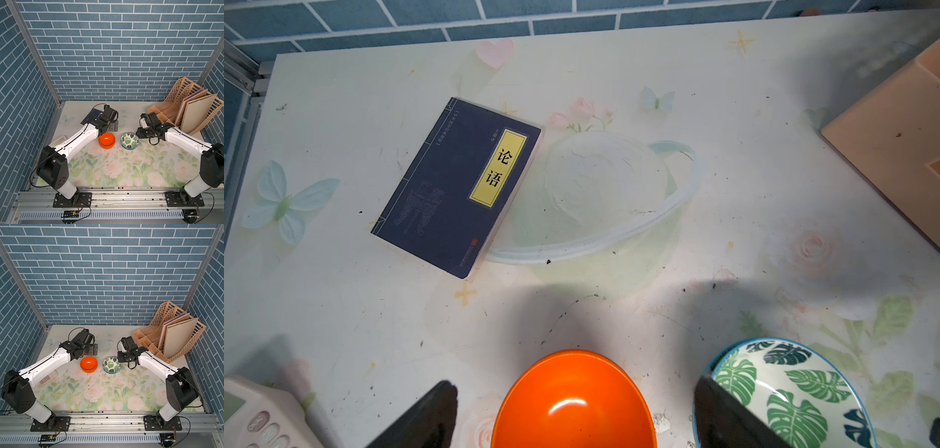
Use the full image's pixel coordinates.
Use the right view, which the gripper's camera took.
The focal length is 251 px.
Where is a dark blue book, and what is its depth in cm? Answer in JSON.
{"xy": [457, 185], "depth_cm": 28.7}
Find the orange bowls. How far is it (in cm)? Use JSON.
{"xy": [572, 403], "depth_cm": 22.8}
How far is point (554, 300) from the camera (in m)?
0.264
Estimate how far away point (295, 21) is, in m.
0.332
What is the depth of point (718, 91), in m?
0.319
